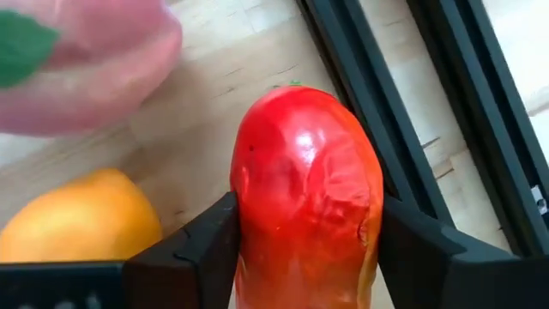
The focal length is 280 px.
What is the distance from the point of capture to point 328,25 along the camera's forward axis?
0.413 feet

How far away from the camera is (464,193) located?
0.149 metres

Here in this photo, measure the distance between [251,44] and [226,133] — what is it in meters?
0.046

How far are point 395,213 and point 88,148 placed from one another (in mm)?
136

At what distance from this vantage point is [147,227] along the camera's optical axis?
0.345 feet

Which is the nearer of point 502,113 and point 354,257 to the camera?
point 354,257

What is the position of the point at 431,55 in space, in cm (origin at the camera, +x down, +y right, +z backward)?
(-5.2, 7.9, -14.4)

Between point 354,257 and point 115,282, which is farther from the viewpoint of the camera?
point 354,257

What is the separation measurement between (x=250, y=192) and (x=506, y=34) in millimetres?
157

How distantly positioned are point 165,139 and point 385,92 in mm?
107

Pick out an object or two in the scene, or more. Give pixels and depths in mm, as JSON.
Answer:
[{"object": "pink fruit", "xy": [90, 60], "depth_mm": 85}, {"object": "orange fruit", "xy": [81, 218], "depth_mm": 93}, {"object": "glossy red pepper", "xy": [308, 202], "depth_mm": 81}]

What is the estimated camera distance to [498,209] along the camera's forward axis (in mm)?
148

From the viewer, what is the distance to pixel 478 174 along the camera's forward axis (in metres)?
0.149

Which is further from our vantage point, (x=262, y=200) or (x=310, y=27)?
(x=310, y=27)

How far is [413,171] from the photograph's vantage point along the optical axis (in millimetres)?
137

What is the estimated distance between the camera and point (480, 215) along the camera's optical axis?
0.150 meters

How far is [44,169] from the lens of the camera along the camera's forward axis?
12.9cm

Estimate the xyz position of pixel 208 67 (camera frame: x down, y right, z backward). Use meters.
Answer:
(-0.043, -0.035, -0.136)
